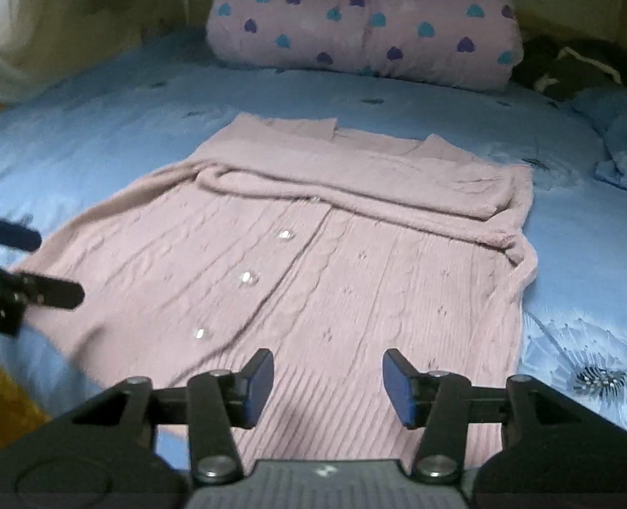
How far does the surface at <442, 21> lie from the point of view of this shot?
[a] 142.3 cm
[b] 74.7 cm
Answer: b
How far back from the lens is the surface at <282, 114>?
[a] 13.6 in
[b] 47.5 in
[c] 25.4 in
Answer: c
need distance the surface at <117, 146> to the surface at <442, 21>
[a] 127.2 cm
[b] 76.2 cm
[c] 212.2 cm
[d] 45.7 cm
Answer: b
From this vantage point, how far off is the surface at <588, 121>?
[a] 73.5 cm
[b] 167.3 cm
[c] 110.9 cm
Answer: a
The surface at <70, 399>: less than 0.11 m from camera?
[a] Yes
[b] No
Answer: b
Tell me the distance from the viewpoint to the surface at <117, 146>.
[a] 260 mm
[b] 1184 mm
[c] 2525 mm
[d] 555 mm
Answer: d
